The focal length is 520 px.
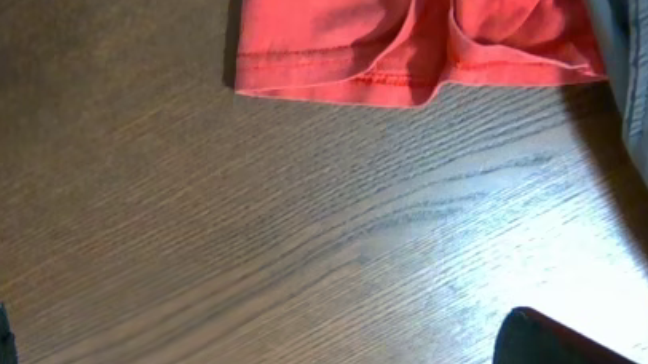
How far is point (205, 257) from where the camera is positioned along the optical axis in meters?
0.23

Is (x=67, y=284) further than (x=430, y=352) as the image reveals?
No

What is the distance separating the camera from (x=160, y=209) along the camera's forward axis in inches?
8.76

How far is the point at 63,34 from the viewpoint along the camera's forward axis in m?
0.20

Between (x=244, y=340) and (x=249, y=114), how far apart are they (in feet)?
0.34

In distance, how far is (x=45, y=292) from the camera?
220 millimetres

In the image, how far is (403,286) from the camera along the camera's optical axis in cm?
24.9

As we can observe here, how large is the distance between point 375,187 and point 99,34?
0.451 ft

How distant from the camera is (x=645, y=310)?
274 mm

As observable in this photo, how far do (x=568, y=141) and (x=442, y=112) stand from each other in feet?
0.20

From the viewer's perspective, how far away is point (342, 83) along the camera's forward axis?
0.22 m

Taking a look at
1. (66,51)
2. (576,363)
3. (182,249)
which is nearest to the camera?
(576,363)

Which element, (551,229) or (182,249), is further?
(551,229)

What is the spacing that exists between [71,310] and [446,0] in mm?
212

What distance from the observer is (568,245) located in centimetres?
26.0

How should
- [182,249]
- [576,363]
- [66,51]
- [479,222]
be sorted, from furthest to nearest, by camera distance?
1. [479,222]
2. [182,249]
3. [66,51]
4. [576,363]

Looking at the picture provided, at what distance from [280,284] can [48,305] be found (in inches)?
4.10

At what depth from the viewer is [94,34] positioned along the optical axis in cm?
20.4

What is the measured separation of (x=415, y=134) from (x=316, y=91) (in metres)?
0.05

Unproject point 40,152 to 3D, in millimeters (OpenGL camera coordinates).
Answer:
(-122, 12, -208)

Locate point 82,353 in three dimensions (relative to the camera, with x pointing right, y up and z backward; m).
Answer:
(-0.110, -0.078, -0.228)

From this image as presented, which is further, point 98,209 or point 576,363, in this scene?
point 98,209

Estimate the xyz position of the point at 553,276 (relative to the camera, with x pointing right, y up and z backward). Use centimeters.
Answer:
(10.6, -4.4, -26.2)
